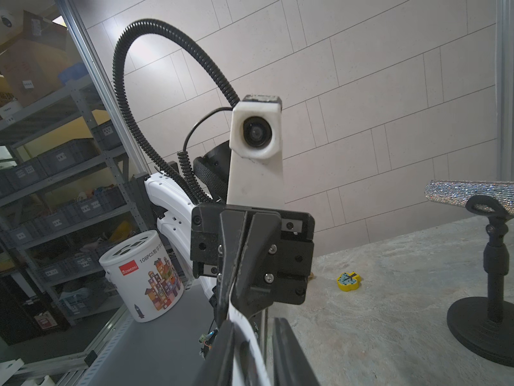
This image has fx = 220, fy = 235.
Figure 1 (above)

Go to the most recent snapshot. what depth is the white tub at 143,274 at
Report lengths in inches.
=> 25.1 in
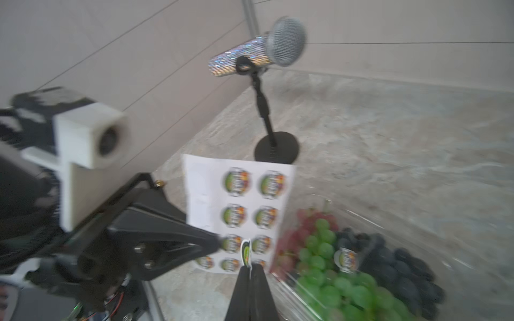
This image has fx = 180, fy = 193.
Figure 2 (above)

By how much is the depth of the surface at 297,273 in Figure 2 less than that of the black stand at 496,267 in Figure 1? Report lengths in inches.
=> 2.4 in
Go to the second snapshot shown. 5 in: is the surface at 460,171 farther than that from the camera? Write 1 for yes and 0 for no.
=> 1
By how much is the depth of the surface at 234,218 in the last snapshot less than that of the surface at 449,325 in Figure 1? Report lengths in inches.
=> 8.6 in
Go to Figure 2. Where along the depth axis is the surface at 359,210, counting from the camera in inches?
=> 12.5 in
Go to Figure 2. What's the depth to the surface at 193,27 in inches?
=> 22.0 in
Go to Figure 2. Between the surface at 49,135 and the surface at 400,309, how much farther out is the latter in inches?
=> 3.2 in
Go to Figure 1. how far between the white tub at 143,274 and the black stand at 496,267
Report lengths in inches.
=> 30.3 in
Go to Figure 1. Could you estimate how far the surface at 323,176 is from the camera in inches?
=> 27.2 in
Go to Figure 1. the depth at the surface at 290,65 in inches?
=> 24.5 in
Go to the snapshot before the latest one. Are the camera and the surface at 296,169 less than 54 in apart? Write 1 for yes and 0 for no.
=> 1
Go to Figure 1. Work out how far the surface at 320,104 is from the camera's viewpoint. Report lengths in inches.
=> 25.1 in
